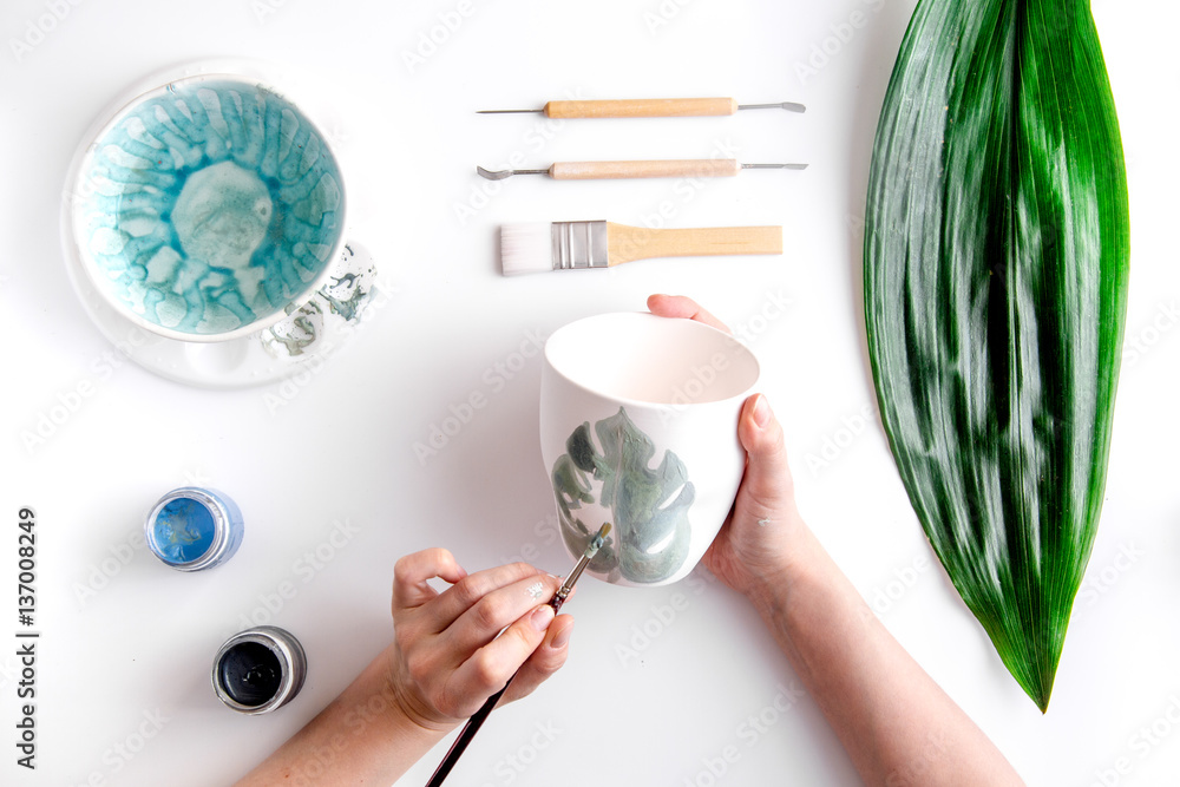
The white ceramic mug with painted leaf — how wide is it in reality? Reply in plain English.

About 10.9 centimeters, judging by the image.

I need the length of the pottery modeling tool at (636, 170). Reply in plain English.

It's about 15.9 centimeters long.

Grasp planning: width of the jar of black paint at (259, 669)? Reply in plain English.

Around 3.9 centimeters across.

9 centimeters: is the white ceramic bowl with blue pattern wider than that?

yes

Is the breadth of the small glass jar at (194, 529) smaller than 2.5 centimeters?

no

How far are the flat bristle brush at (621, 244) and the small glass jar at (194, 529) from each other? Reply in plain English.

They're about 24.4 centimeters apart.

